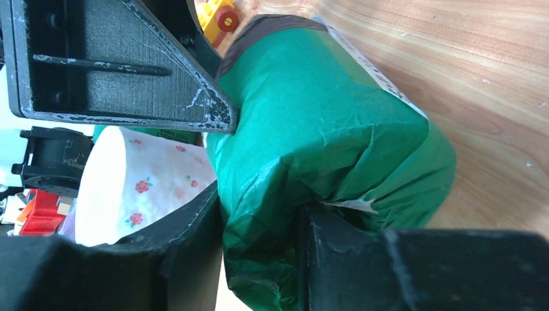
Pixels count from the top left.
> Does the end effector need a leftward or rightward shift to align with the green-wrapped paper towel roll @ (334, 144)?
Looks like right.
